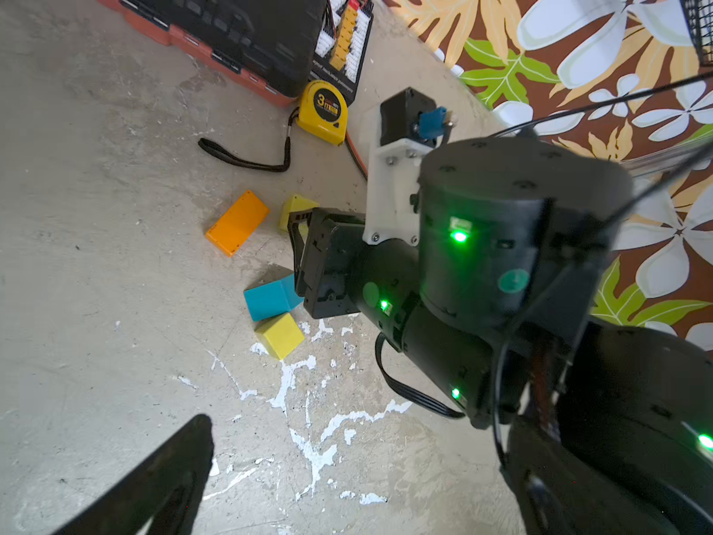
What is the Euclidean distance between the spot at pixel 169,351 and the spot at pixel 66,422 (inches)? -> ~2.9 in
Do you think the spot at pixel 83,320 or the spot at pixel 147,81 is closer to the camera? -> The spot at pixel 83,320
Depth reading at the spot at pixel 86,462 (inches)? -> ~8.7 in
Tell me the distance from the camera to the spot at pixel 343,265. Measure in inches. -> ~8.0 in
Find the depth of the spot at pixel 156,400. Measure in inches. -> ~9.7 in
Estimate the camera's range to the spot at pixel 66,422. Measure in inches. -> ~8.6 in
